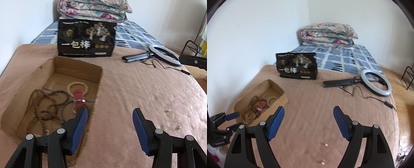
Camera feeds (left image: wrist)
**Measured from the camera, is pixel (176, 24) farther than the black snack bag at pixel (86, 42)?**
yep

**Answer this for the image: the red-strapped watch at pixel (78, 97) closer to the camera than the open cardboard box at pixel (76, 70)?**
yep

**what is distance of pixel (62, 84) to the camera
I need it in m. No need to be exact.**
0.31 m

**How far does the camera sit from pixel (152, 17)? I need it in m. No need to be exact.**
1.40 m

**Can you tell how far pixel (101, 34) is from the camera? I need it in m. No need to be exact.**
0.41 m

**Let me know the depth of pixel (189, 20). I need it in m. No need to be exact.**
1.35 m

**Which is farther away in this picture, pixel (199, 81) or pixel (61, 71)?**
pixel (199, 81)

